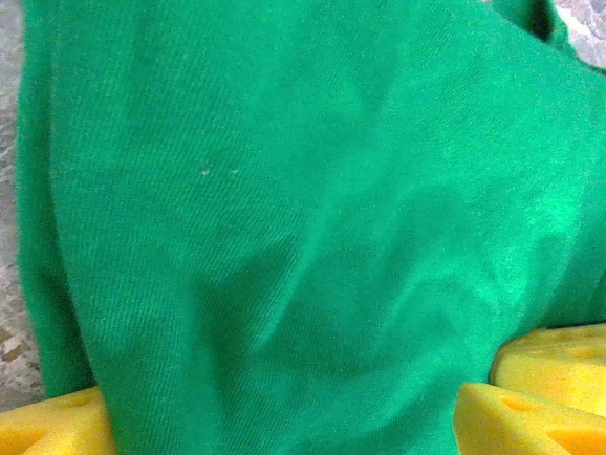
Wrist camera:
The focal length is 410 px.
**Question:** The green cloth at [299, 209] is the target. How far do I shift sideways and vertically to align? Report lengths in mm. Just the number. Positive means right and up.
**Answer:** (+0, +42)

**Question:** How deep is the green cloth relative to the fingertips, in the gripper's pointing direction? Report lengths in mm. Just the number.
**Answer:** 16

